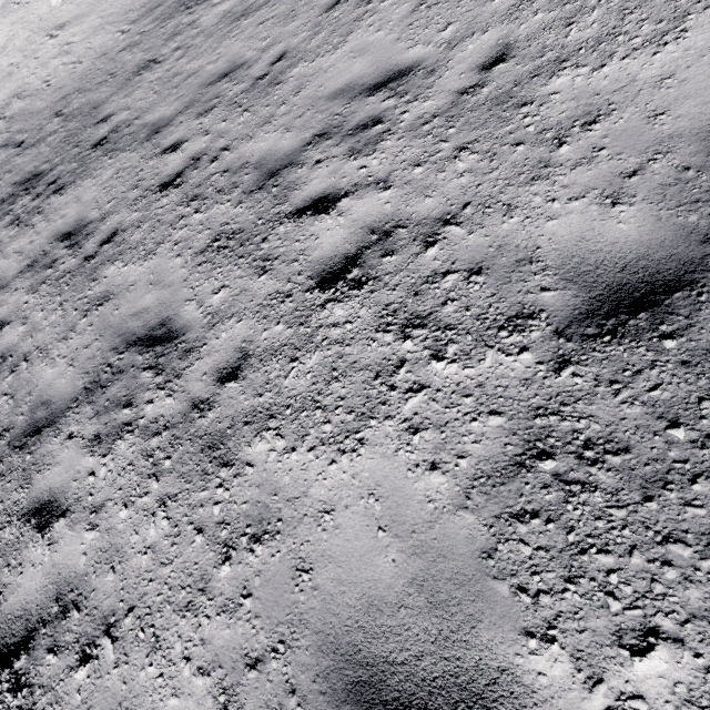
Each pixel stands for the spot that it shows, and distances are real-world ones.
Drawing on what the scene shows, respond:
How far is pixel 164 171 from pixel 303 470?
5807mm

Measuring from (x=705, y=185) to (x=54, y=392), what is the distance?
642cm

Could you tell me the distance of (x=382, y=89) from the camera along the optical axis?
4.32 m

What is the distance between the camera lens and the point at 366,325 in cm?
291

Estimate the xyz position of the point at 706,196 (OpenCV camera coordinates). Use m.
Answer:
(2.24, -1.01, 2.27)

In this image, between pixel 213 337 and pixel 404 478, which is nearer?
pixel 404 478

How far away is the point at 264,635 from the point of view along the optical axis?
7.25ft

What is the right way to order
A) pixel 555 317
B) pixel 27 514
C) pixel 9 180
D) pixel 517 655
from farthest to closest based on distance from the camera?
pixel 9 180
pixel 27 514
pixel 555 317
pixel 517 655

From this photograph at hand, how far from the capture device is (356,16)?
5395 millimetres

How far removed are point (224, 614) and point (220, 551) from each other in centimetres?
38

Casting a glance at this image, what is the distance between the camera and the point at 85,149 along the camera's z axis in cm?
803

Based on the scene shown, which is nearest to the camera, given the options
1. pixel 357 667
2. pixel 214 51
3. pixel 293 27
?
pixel 357 667

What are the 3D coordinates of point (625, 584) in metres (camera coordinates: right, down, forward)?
(1.24, 1.05, 1.63)

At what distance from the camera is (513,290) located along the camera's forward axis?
2535 mm

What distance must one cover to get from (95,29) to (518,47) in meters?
15.7

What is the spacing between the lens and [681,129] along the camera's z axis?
2.54 m

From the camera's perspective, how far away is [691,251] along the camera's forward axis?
2.16 metres

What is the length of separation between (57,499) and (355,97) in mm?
5612

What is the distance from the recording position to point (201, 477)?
2920 mm

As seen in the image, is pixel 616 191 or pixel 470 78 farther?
pixel 470 78

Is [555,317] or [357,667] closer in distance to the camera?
[357,667]

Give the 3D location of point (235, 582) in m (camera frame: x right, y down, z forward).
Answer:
(-0.81, 1.56, 2.42)

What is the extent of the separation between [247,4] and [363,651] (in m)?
11.5
